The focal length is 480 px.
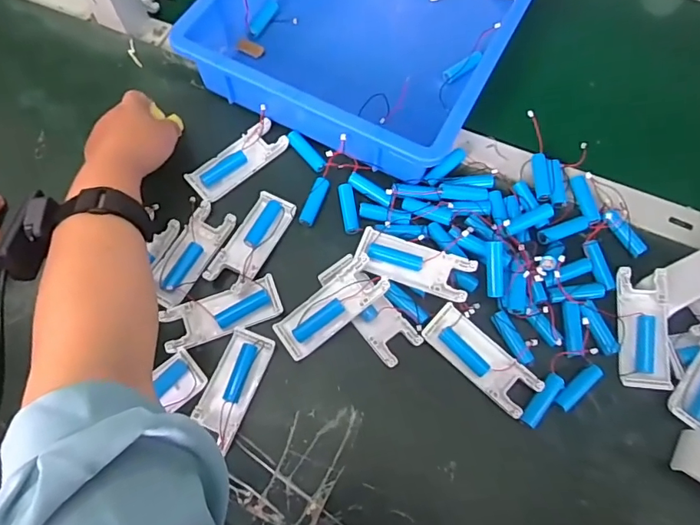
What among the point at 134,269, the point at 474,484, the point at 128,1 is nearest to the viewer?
the point at 134,269

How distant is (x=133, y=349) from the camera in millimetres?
317

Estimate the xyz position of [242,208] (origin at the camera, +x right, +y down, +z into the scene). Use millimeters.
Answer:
(-106, -53, 476)

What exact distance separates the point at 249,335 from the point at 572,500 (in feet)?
0.99

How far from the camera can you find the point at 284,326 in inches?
16.96

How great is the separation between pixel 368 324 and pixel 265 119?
0.778 ft

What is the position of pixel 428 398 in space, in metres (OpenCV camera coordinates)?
(0.068, 0.117, 0.414)

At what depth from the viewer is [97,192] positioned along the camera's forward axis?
1.180 feet

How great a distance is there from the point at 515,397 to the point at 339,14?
0.46 m

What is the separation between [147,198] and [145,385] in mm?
216

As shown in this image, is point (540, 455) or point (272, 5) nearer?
point (540, 455)

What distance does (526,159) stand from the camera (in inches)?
19.65

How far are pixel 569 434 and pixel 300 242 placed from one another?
29.3 centimetres

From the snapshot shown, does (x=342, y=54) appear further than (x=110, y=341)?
Yes

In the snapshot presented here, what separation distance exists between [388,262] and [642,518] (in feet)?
0.96

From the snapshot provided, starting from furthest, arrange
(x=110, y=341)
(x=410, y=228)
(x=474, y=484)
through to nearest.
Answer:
1. (x=410, y=228)
2. (x=474, y=484)
3. (x=110, y=341)

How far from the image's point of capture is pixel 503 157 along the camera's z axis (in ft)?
1.64

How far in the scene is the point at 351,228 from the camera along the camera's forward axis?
0.47m

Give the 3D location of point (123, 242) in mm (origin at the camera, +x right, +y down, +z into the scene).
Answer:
(-165, -15, 351)

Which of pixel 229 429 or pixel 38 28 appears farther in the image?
pixel 38 28

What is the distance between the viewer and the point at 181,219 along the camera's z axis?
46.6 centimetres

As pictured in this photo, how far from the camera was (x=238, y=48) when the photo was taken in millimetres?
528

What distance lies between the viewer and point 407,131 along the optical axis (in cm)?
49.9
